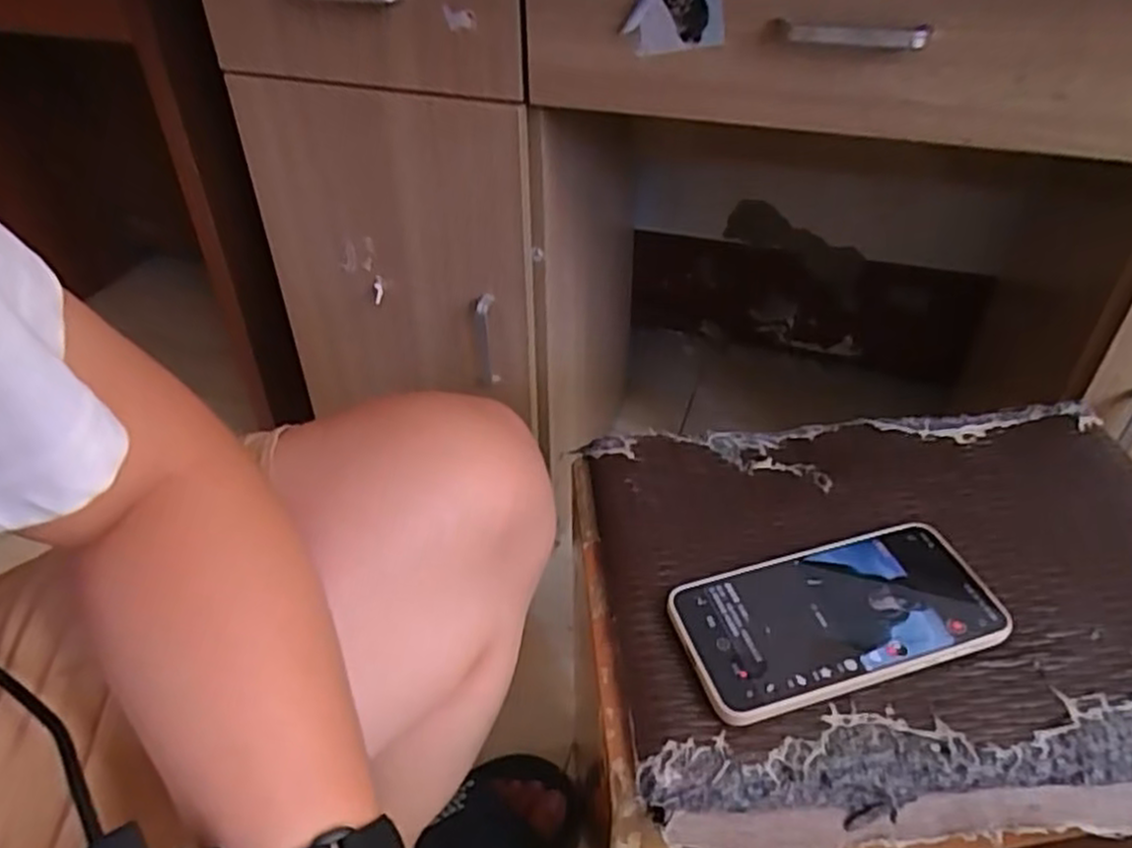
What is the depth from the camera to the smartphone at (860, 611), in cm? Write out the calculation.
Opposite edges: (691, 663), (975, 573)
True span across the line of sight ≈ 15.7 cm
Span in pixels = √((975 - 691)² + (663 - 573)²) = 298 px
Focal length ≈ 770 px
Depth = focal length · true span / span in pixels = 770 · 15.7 / 298 = 40.6 cm
